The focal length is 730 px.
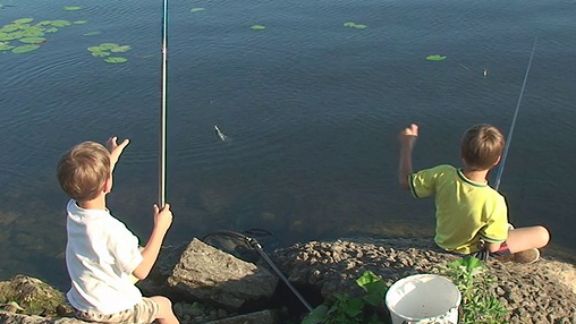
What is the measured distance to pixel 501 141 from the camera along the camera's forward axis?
11.6 ft

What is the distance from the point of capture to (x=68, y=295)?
3.26 m

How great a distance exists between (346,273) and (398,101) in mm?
3048

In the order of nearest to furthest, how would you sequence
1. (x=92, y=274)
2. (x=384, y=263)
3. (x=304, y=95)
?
1. (x=92, y=274)
2. (x=384, y=263)
3. (x=304, y=95)

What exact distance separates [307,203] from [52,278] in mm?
1929

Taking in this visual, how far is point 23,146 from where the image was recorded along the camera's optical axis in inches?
252

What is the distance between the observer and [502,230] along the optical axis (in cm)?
371

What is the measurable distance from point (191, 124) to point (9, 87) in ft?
6.90

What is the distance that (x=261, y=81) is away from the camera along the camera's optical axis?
7.08 meters

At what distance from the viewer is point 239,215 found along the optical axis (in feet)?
18.2

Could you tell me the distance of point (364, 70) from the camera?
708cm

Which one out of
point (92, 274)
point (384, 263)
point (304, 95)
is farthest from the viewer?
point (304, 95)

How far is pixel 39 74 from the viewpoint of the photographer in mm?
7538

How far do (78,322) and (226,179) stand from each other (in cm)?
293

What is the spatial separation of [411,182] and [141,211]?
2.61 meters

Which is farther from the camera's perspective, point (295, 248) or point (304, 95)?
point (304, 95)

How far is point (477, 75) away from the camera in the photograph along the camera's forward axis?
6.83 m

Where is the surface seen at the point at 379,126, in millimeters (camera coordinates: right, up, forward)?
(786, 308, 6274)

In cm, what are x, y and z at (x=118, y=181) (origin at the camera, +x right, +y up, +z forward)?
(-138, -16, 595)

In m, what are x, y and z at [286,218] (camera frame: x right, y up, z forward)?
(-0.01, -0.42, 5.51)

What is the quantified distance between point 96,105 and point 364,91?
251cm

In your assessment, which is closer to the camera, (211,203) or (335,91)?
(211,203)
